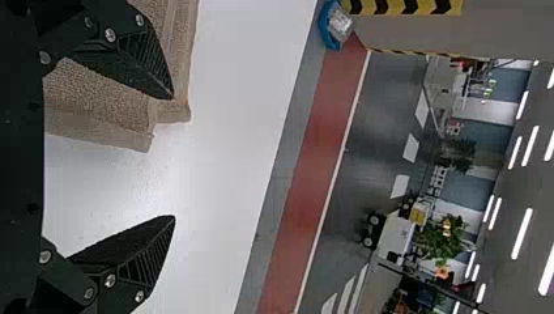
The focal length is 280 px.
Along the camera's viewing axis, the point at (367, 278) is 6.3 m out.
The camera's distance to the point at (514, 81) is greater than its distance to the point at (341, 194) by 8.3 m.
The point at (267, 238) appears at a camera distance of 2.1 m.
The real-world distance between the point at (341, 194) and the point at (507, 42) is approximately 2.1 m.
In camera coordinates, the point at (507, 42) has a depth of 1.9 m.
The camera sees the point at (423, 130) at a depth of 8.0 m.
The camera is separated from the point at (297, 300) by 3.0 m.
